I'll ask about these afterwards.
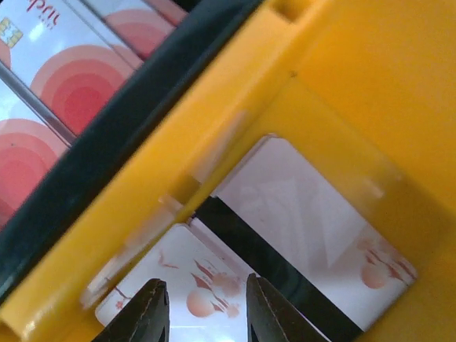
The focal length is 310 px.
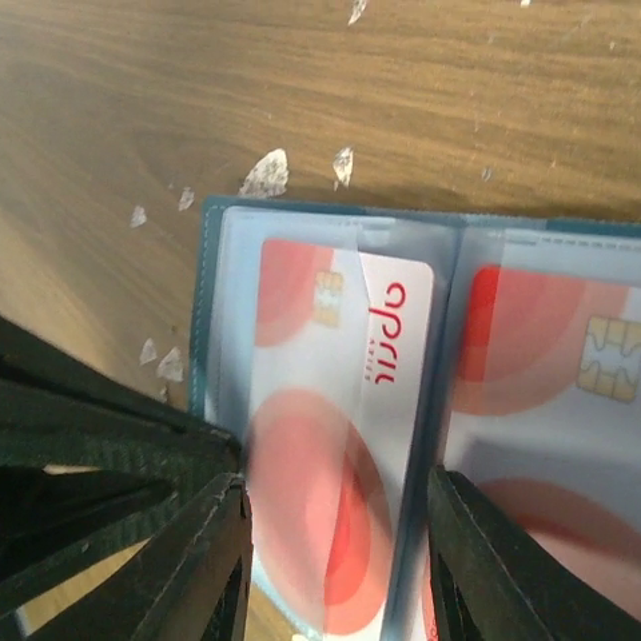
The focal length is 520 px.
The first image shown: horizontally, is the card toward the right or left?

left

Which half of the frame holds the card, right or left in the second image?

right

